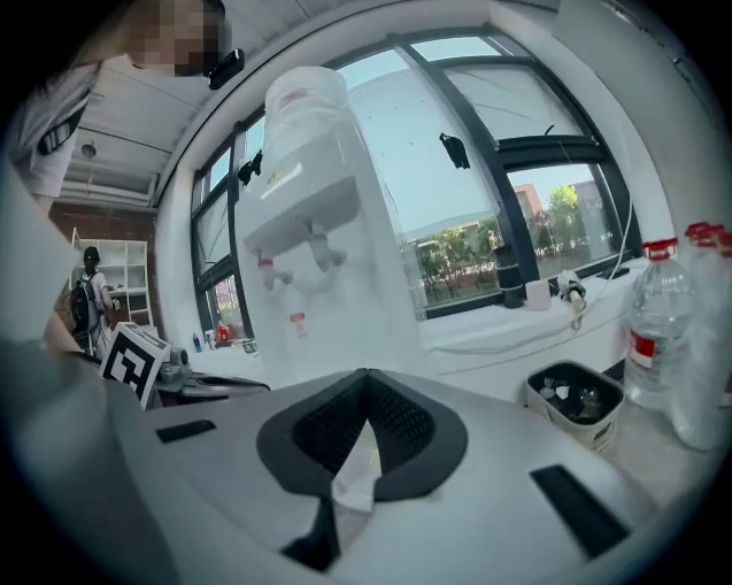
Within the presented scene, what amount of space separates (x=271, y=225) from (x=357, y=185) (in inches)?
6.36

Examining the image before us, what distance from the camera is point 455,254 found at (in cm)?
75.8

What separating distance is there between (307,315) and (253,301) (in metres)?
0.119

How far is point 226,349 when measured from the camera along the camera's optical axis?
47.74 inches

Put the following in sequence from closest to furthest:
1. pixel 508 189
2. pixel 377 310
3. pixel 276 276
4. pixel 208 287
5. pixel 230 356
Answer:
pixel 377 310
pixel 276 276
pixel 508 189
pixel 230 356
pixel 208 287

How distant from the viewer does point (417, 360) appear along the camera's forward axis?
20.8cm

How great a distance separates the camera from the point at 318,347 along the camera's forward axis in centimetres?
28.2

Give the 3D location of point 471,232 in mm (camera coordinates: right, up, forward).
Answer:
(501, 281, 719)

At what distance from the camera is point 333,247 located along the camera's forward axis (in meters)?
0.257

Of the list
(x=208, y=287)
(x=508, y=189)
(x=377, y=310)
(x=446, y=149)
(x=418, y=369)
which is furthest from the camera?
(x=208, y=287)

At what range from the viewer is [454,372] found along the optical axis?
474 mm

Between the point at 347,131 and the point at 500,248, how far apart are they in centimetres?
67.0

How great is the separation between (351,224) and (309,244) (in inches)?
3.13

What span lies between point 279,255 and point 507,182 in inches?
37.54

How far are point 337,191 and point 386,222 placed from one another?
0.089 metres

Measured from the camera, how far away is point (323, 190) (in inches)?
8.70

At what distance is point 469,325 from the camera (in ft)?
1.819

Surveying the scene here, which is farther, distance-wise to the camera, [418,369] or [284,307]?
[284,307]

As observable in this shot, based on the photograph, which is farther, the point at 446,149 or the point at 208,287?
the point at 208,287

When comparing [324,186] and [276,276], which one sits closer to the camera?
[324,186]

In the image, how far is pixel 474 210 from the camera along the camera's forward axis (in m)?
0.695

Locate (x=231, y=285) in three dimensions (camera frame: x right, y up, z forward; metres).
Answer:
(-1.206, 0.054, 1.332)

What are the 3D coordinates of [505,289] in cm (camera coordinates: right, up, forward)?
(55.1, 1.0, 57.8)
